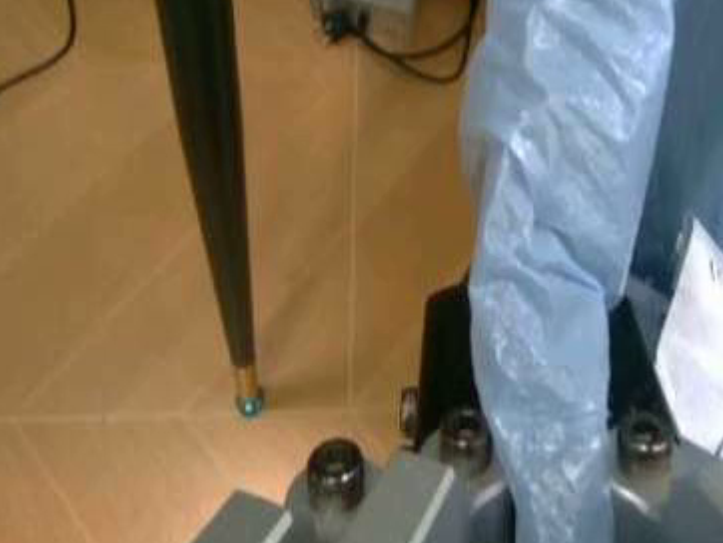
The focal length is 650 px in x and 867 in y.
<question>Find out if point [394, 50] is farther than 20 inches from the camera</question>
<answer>Yes</answer>
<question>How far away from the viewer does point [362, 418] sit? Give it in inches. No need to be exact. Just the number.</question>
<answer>32</answer>
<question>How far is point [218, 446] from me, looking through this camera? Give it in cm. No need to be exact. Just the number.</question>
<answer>82</answer>
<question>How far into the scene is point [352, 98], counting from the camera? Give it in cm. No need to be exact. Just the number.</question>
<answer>98</answer>
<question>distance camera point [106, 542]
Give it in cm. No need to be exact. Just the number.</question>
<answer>79</answer>
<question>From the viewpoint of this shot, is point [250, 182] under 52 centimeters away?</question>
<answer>No</answer>
